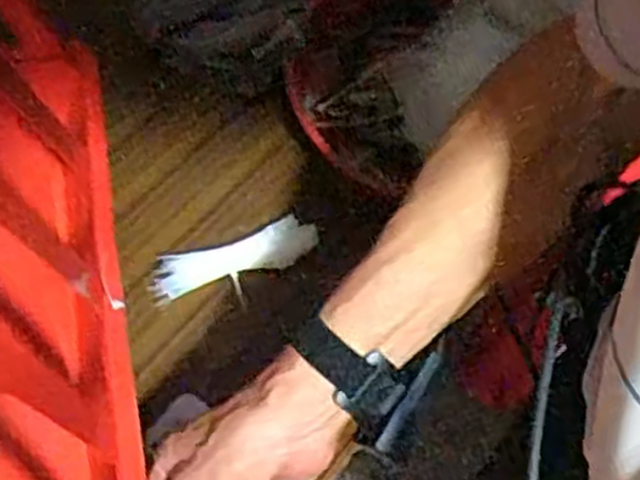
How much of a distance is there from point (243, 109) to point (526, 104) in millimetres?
380

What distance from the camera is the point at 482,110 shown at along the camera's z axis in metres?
0.42

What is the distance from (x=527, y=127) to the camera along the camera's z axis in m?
0.40

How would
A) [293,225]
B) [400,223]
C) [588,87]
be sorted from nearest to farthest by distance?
[588,87]
[400,223]
[293,225]

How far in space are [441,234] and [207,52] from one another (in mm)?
390

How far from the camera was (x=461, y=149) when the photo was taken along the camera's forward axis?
426 millimetres

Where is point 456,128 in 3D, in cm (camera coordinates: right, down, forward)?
(7.0, -5.7, 43.2)

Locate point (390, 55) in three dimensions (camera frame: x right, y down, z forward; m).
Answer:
(0.061, -0.158, 0.724)

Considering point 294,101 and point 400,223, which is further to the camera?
point 294,101

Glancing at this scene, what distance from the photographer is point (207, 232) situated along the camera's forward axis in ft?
2.25

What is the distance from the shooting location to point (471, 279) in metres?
0.44

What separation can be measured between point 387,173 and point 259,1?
21.1cm

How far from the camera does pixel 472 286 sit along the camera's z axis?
44.2 cm

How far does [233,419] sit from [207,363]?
200 mm

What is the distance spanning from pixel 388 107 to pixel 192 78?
0.570ft

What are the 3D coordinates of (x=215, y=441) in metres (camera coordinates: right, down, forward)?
(-0.056, 0.108, 0.458)

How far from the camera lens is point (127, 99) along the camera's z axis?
2.353ft

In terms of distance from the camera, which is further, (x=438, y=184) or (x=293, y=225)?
(x=293, y=225)

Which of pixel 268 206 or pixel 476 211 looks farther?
pixel 268 206

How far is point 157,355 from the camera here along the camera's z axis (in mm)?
649

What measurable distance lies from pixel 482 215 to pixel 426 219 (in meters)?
0.03

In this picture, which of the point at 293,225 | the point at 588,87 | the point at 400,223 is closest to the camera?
the point at 588,87

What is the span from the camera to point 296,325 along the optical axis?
0.66 m
